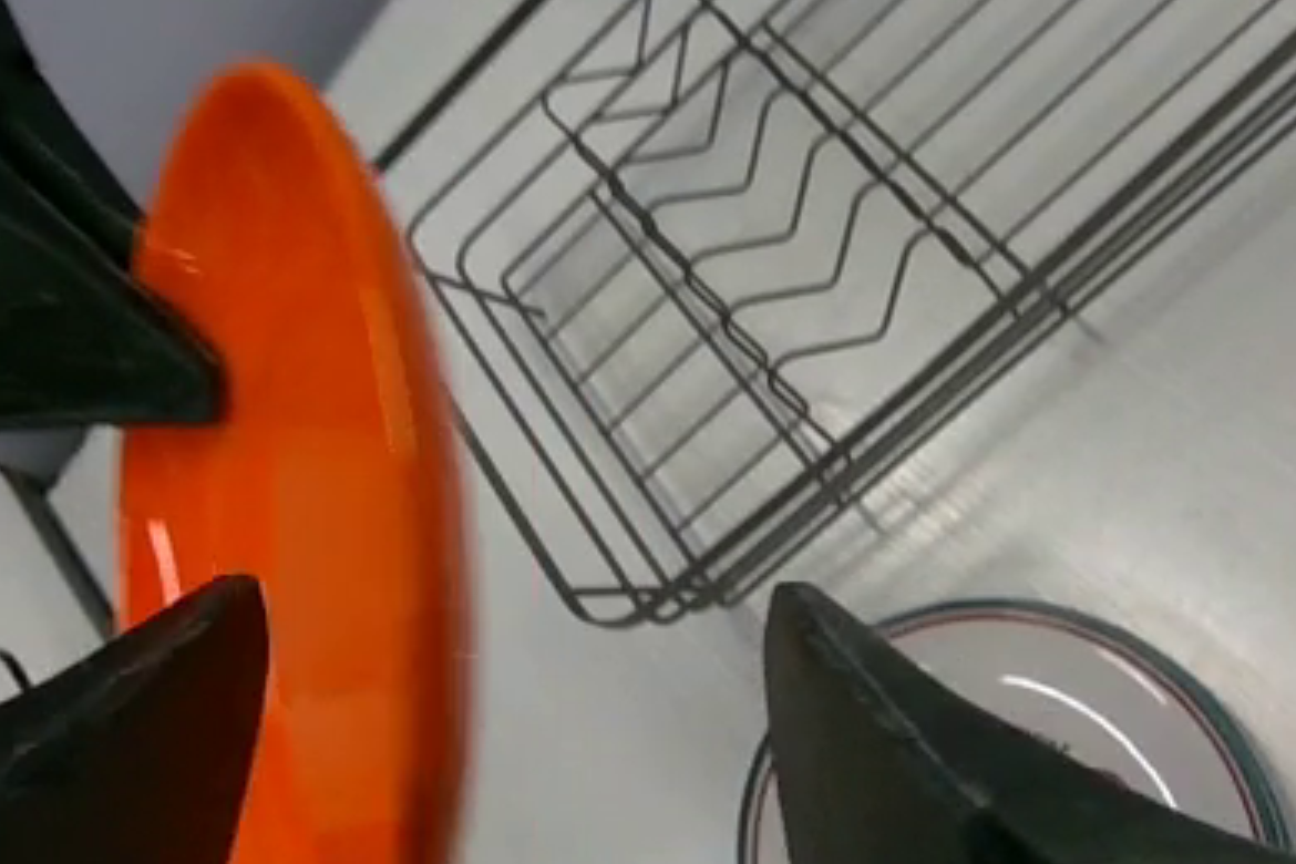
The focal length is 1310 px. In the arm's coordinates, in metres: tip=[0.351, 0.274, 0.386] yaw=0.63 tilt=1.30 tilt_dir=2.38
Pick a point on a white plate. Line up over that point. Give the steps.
White plate: at (1051, 672)
Going straight down, the gripper lands at: (510, 606)
Error right in the image ≈ -0.017 m, ignoring height (the point only appears right of the landing spot because of the viewpoint)
Error up in the image ≈ 0.053 m, ignoring height (the point only appears below the landing spot because of the viewpoint)
Image right, in the arm's axes = (cos(yaw), sin(yaw)) = (cos(0.63), sin(0.63)) = (0.808, 0.589)
Image up, in the arm's axes = (-sin(yaw), cos(yaw)) = (-0.589, 0.808)
Move = error right × image right + error up × image up = -0.017 × (0.808, 0.589) + 0.053 × (-0.589, 0.808) = (-0.045, 0.033) m
Goal = tip + move = (0.351, 0.274) + (-0.045, 0.033) = (0.306, 0.307) m
Distance to move = √((-0.045)² + 0.033²) = 0.056 m
Lined up to begin with (within 0.02 m)? 0.056 ≥ 0.02, so no
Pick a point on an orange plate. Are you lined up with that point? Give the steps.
Orange plate: at (320, 496)
Going straight down, the gripper lands at: (510, 606)
Error right in the image ≈ -0.049 m
Error up in the image ≈ 0.027 m
Image right, in the arm's axes = (cos(yaw), sin(yaw)) = (cos(0.63), sin(0.63)) = (0.808, 0.589)
Image up, in the arm's axes = (-sin(yaw), cos(yaw)) = (-0.589, 0.808)
Move = error right × image right + error up × image up = -0.049 × (0.808, 0.589) + 0.027 × (-0.589, 0.808) = (-0.055, -0.007) m
Goal = tip + move = (0.351, 0.274) + (-0.055, -0.007) = (0.296, 0.267) m
Distance to move = √((-0.055)² + (-0.007)²) = 0.055 m
Lined up (within 0.02 m)? 0.055 ≥ 0.02, so no
